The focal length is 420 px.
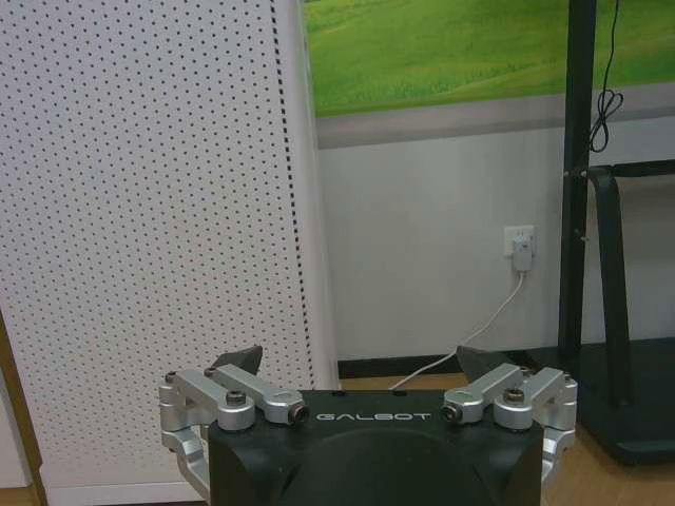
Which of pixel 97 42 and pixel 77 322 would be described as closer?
pixel 97 42

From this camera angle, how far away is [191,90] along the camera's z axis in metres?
0.613

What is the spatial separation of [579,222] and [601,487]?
0.575 meters

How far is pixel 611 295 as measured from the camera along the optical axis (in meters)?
0.885

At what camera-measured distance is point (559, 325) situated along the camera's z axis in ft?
3.654

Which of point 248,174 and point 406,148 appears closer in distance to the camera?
point 248,174

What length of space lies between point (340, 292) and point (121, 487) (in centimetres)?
69.5

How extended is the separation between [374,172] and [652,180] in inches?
29.32

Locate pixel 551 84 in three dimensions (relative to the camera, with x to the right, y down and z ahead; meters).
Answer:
(0.552, -0.458, 1.073)

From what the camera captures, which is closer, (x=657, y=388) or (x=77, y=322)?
(x=77, y=322)

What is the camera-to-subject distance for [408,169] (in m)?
1.139

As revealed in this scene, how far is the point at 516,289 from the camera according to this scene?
1.197m

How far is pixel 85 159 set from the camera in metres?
0.642

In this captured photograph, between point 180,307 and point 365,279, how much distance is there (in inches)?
24.69

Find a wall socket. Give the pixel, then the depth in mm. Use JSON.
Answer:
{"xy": [512, 234], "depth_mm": 1160}

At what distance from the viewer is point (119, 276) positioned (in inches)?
26.92

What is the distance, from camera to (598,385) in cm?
97.8

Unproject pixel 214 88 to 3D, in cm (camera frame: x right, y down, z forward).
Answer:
(-18.5, -25.5, 61.2)
